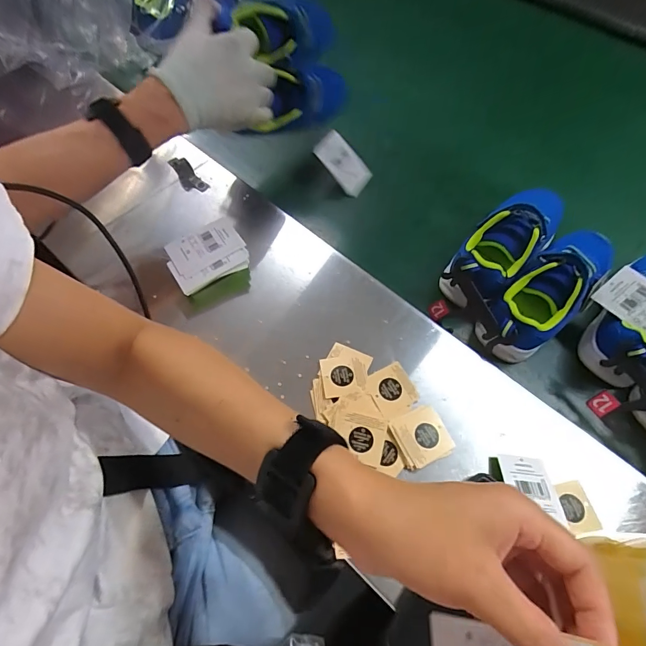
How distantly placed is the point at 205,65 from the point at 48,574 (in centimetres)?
45.7

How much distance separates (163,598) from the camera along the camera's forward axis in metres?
0.330

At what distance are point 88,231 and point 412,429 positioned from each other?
43.6 centimetres

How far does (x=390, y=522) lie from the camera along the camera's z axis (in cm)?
18.5

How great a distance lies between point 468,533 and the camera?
17.7 centimetres

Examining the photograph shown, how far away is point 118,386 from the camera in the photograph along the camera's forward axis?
27.0 centimetres

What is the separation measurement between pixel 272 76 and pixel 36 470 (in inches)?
17.87

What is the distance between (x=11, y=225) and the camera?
0.226m

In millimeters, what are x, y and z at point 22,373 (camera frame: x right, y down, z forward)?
(-179, 30, 232)

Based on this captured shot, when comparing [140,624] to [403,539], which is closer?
[403,539]

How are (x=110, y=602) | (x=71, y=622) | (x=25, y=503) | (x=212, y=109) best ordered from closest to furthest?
(x=25, y=503) → (x=71, y=622) → (x=110, y=602) → (x=212, y=109)

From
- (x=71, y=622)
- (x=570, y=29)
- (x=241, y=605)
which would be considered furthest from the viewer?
(x=570, y=29)

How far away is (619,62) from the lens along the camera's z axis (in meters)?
0.728

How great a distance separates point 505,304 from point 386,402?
16.6 centimetres

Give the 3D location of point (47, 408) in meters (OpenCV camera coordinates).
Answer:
(-0.168, 0.052, 0.239)

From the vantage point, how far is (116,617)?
0.990 feet

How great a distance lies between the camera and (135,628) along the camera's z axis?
1.029 ft

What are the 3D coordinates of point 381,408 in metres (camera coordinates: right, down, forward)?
(0.058, 0.084, 0.384)

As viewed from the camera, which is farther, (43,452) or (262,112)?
(262,112)

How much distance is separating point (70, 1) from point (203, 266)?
63.7 cm

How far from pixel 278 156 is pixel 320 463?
1.547 feet

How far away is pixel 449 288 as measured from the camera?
46.9 cm

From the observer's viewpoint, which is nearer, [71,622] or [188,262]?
[71,622]
